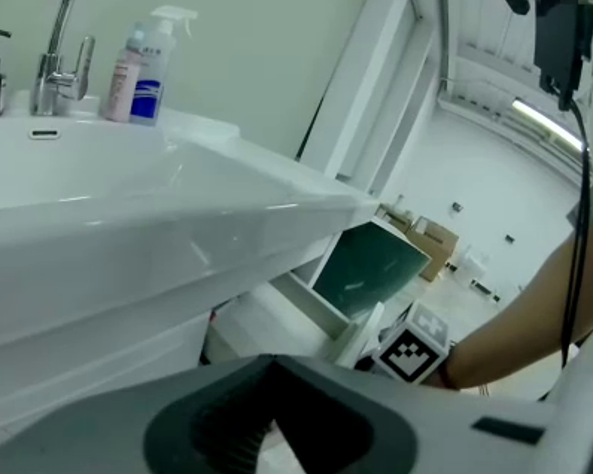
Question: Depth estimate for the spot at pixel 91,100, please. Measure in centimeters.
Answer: Depth: 30.3 cm.

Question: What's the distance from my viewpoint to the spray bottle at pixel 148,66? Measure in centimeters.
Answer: About 31.1 cm.

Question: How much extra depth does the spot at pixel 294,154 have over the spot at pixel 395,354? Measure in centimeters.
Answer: The gap is 116.2 cm.

